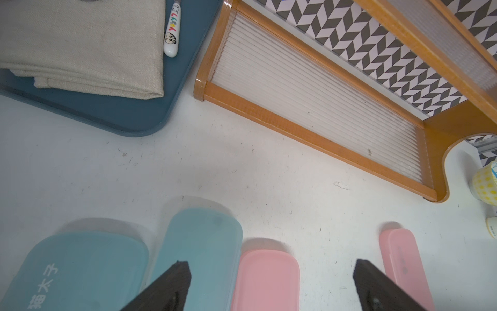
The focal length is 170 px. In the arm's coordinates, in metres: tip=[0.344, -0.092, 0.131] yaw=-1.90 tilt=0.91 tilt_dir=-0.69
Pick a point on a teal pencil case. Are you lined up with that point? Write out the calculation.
Teal pencil case: at (204, 242)
Going straight down, the gripper lands at: (221, 251)
Gap right in the picture ~ -0.020 m
Gap up in the picture ~ 0.008 m
Picture right, in the arm's axes = (cos(yaw), sin(yaw)) = (cos(-1.90), sin(-1.90)) = (-0.323, -0.946)
Picture up, in the arm's axes = (-sin(yaw), cos(yaw)) = (0.946, -0.323)
Move = gap right * picture right + gap up * picture up = -0.020 * (-0.323, -0.946) + 0.008 * (0.946, -0.323) = (0.014, 0.016) m
Target = tip + move = (0.344, -0.092) + (0.014, 0.016) = (0.358, -0.076) m
Length of the move = sqrt(0.014**2 + 0.016**2) = 0.021 m
Lined up (within 0.02 m)? 0.021 >= 0.02, so no
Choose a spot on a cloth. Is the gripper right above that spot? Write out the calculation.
Cloth: at (81, 48)
Going straight down, the gripper lands at: (221, 251)
Gap right in the picture ~ -0.164 m
Gap up in the picture ~ 0.185 m
Picture right, in the arm's axes = (cos(yaw), sin(yaw)) = (cos(-1.90), sin(-1.90)) = (-0.323, -0.946)
Picture up, in the arm's axes = (-sin(yaw), cos(yaw)) = (0.946, -0.323)
Move = gap right * picture right + gap up * picture up = -0.164 * (-0.323, -0.946) + 0.185 * (0.946, -0.323) = (0.228, 0.095) m
Target = tip + move = (0.344, -0.092) + (0.228, 0.095) = (0.572, 0.003) m
Length of the move = sqrt(0.228**2 + 0.095**2) = 0.247 m
Lined up (within 0.02 m)? 0.247 >= 0.02, so no
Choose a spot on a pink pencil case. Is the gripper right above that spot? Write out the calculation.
Pink pencil case: at (269, 279)
Going straight down, the gripper lands at: (221, 251)
Gap right in the picture ~ 0.059 m
Gap up in the picture ~ -0.031 m
Picture right, in the arm's axes = (cos(yaw), sin(yaw)) = (cos(-1.90), sin(-1.90)) = (-0.323, -0.946)
Picture up, in the arm's axes = (-sin(yaw), cos(yaw)) = (0.946, -0.323)
Move = gap right * picture right + gap up * picture up = 0.059 * (-0.323, -0.946) + (-0.031) * (0.946, -0.323) = (-0.048, -0.046) m
Target = tip + move = (0.344, -0.092) + (-0.048, -0.046) = (0.296, -0.138) m
Length of the move = sqrt((-0.048)**2 + (-0.046)**2) = 0.066 m
Lined up (within 0.02 m)? 0.066 >= 0.02, so no
